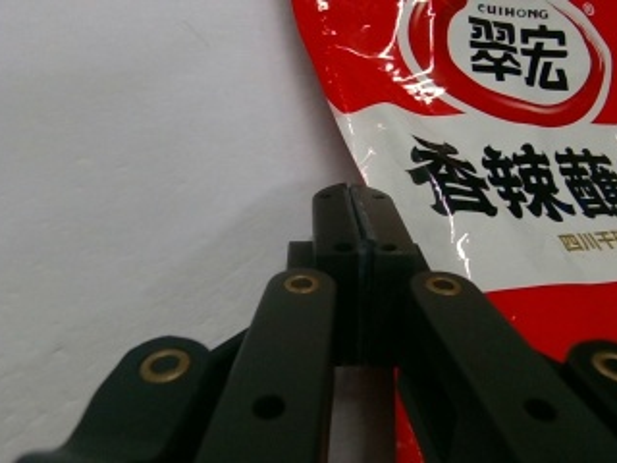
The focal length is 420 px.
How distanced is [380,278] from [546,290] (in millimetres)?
59

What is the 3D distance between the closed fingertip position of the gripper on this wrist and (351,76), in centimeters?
4.9

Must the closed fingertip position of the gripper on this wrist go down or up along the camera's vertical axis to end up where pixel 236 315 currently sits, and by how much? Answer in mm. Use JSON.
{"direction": "down", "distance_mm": 18}

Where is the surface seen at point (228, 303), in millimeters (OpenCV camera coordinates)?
(-19, 17, 100)

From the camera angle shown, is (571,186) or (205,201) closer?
(205,201)

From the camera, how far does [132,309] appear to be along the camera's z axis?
95 mm

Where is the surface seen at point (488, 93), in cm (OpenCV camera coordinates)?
(6.1, -4.6, 13.9)

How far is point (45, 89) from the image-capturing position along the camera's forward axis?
110mm

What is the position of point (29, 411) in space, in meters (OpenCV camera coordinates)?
(-0.055, 0.036, 0.084)

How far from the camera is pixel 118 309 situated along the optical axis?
0.095 meters

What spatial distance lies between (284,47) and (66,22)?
6.2 centimetres

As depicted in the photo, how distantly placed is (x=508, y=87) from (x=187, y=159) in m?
0.110

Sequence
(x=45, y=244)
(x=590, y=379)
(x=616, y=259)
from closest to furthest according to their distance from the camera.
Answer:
(x=590, y=379) < (x=45, y=244) < (x=616, y=259)

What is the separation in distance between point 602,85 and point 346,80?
109mm

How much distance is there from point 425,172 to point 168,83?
0.076 metres

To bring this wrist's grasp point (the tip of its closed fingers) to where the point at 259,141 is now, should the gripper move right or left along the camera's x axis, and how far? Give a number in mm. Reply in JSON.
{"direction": "left", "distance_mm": 27}

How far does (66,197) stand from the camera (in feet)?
0.332

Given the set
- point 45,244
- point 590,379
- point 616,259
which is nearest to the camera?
point 590,379

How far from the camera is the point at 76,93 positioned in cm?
11.2

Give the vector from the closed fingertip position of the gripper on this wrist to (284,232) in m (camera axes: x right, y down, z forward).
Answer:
(-0.019, -0.002, -0.001)

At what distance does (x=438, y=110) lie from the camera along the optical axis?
129mm

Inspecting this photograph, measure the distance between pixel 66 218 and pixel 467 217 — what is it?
0.327ft

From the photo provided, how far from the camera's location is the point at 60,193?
101 mm

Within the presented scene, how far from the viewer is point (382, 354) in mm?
81

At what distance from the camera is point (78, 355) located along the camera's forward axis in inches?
3.52

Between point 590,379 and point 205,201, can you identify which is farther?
point 205,201

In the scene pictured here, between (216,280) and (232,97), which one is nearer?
(216,280)
